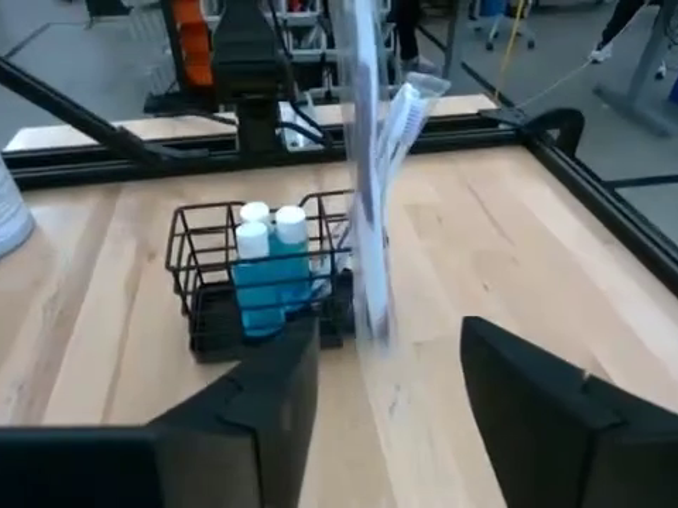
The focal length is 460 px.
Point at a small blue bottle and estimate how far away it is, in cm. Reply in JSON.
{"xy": [253, 273], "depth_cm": 32.1}
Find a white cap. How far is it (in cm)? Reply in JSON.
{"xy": [291, 213], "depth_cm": 33.7}
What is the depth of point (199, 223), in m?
0.497
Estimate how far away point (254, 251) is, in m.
0.325
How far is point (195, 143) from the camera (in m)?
0.596
